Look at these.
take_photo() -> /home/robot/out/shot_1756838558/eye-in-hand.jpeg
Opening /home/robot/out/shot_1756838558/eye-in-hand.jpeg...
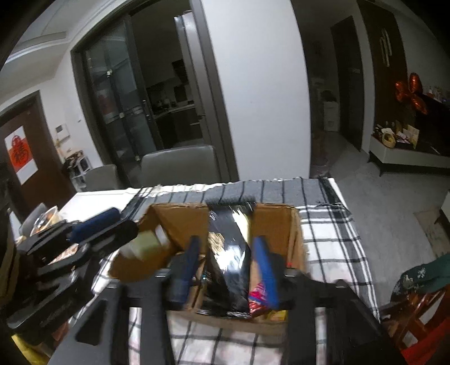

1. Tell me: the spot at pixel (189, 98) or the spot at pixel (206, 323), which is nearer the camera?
spot at pixel (206, 323)
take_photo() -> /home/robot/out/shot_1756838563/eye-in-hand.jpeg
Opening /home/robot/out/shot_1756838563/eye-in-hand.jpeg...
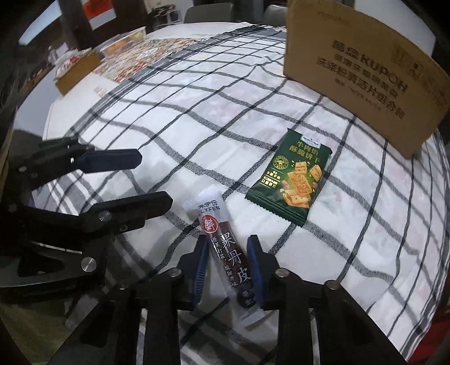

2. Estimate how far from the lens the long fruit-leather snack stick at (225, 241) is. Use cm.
12
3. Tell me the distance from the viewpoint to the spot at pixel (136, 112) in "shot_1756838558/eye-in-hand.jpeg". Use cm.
135
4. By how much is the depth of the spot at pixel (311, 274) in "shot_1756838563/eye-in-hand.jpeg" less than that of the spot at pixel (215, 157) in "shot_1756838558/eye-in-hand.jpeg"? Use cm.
50
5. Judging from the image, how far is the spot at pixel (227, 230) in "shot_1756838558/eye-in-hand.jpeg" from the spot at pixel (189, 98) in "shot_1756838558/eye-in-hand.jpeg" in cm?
383
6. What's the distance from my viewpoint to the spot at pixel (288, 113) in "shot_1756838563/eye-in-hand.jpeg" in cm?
18
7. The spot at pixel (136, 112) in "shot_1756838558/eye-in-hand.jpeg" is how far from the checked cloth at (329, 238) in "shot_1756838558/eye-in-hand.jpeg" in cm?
173
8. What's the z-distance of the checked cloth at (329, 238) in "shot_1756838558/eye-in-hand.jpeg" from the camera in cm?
32
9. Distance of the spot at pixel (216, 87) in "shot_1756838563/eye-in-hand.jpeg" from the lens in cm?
22
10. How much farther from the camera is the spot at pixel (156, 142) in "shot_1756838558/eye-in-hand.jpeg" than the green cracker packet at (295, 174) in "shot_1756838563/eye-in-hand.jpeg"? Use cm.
138
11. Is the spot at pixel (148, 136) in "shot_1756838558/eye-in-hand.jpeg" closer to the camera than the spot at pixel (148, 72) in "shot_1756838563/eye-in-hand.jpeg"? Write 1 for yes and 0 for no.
0
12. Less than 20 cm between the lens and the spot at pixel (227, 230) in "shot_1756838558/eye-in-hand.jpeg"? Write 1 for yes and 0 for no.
1
